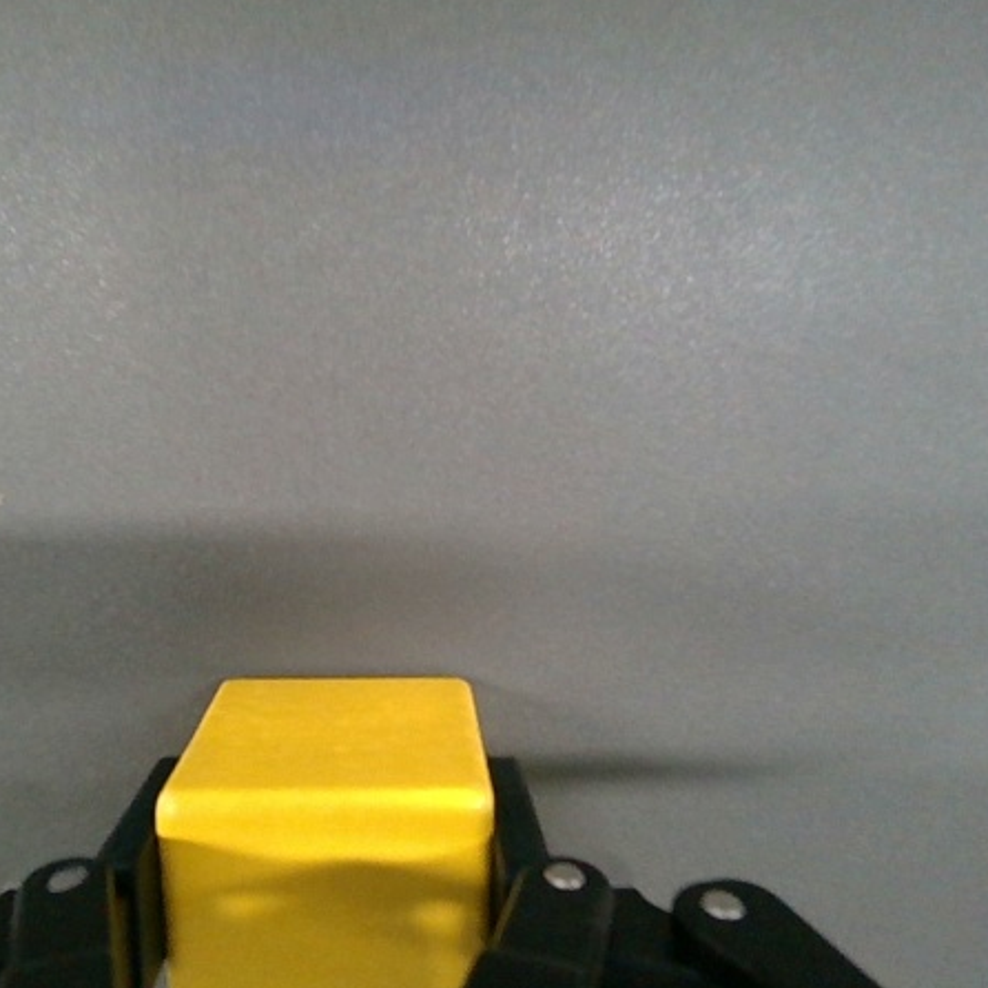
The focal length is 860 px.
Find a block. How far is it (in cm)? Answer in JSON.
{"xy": [326, 831], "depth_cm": 12.2}
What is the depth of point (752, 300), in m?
0.164
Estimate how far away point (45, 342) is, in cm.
16.6
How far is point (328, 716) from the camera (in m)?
0.150
